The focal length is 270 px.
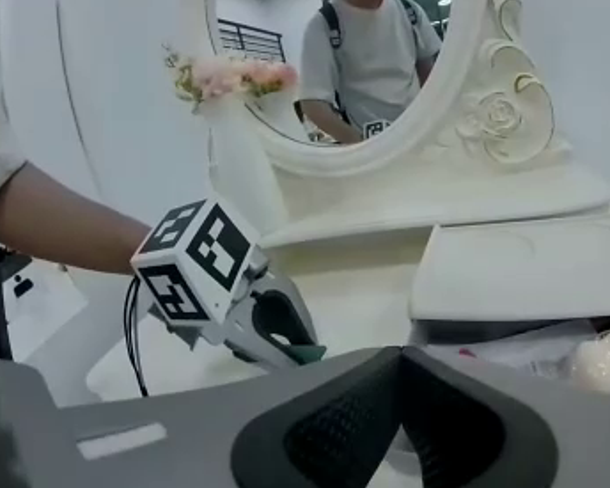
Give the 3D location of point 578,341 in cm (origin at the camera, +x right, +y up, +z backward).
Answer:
(20.5, -8.9, -13.4)

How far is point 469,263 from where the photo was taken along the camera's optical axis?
21.8 centimetres

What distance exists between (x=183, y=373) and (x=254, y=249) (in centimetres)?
26.8

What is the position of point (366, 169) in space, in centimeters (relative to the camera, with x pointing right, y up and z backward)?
(9.7, 12.4, -42.7)

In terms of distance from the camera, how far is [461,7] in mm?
236

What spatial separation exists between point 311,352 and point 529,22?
1.696ft

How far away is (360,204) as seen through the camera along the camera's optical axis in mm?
448

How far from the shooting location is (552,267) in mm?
163

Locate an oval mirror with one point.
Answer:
(332, 16)

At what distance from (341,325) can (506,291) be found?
0.213m

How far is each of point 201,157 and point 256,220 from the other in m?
0.259

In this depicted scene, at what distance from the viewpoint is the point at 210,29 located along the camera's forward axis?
0.458 metres

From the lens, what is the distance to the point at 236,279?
8.99 inches

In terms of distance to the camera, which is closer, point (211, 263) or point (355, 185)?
point (211, 263)

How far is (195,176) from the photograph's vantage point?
659 mm

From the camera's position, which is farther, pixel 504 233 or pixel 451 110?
pixel 451 110

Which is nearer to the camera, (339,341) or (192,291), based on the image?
(192,291)

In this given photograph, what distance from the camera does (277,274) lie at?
30.2 cm
